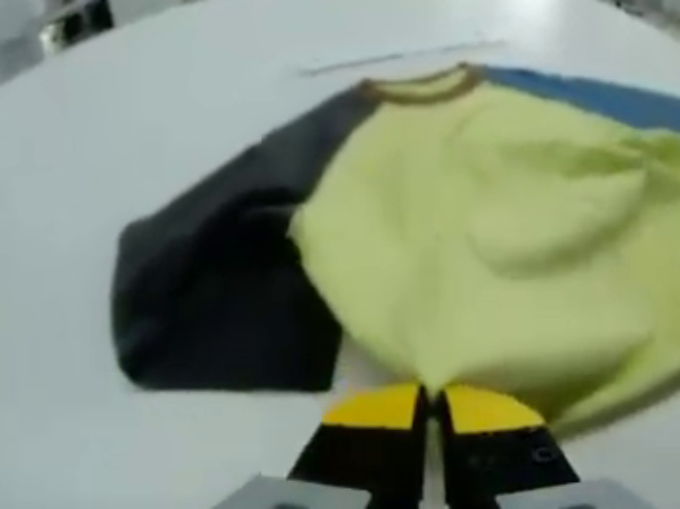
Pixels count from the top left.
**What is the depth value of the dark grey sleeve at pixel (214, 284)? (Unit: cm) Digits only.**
24.3

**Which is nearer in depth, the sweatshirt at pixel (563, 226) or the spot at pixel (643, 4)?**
sweatshirt at pixel (563, 226)

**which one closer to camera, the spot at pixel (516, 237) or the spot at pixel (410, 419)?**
spot at pixel (410, 419)

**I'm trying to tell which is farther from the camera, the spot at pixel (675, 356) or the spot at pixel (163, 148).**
spot at pixel (163, 148)

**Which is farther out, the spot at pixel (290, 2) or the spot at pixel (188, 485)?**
spot at pixel (290, 2)

